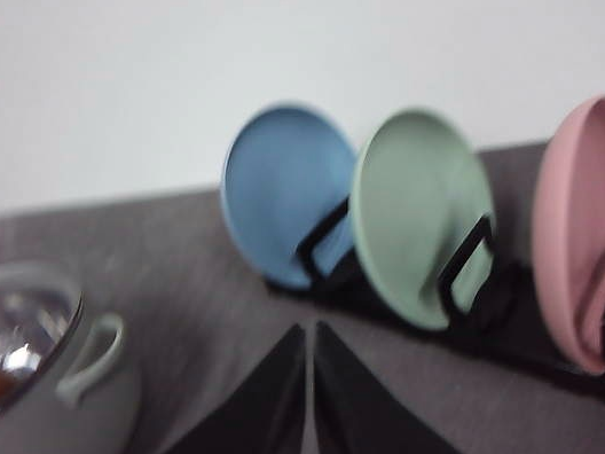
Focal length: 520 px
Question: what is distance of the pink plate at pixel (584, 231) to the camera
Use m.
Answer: 0.415m or so.

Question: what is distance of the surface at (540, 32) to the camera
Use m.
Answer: 0.644m or so.

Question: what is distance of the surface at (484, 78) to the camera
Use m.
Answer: 0.691m or so.

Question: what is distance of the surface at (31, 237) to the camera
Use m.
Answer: 0.912m or so.

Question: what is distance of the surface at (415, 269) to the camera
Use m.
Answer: 0.470m or so.

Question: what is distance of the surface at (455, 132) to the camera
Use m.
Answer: 0.496m or so.

